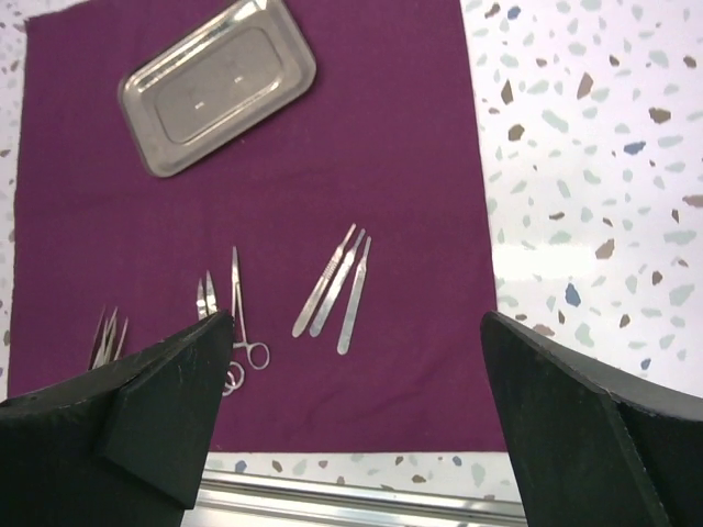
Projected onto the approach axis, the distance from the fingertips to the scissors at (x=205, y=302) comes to 0.21 m.
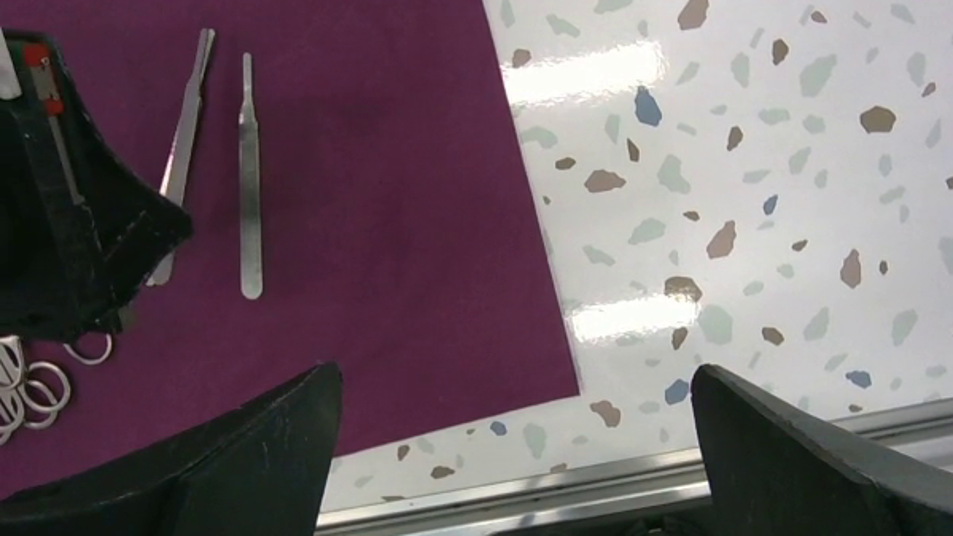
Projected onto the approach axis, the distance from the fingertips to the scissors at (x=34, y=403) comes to 0.09 m.
